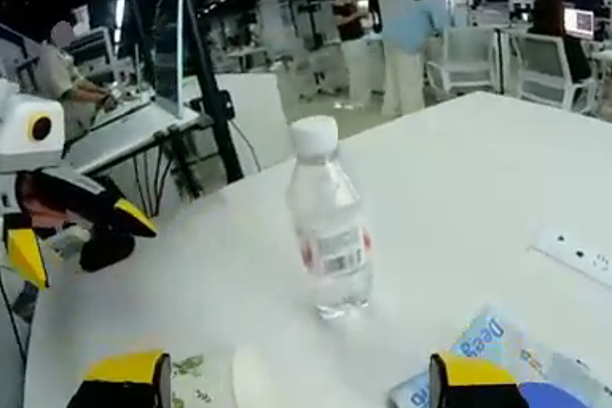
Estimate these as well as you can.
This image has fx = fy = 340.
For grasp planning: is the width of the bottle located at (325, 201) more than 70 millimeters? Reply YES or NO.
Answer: NO
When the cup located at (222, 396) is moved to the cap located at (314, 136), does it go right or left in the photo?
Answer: Right
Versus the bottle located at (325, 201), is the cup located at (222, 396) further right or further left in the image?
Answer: Left
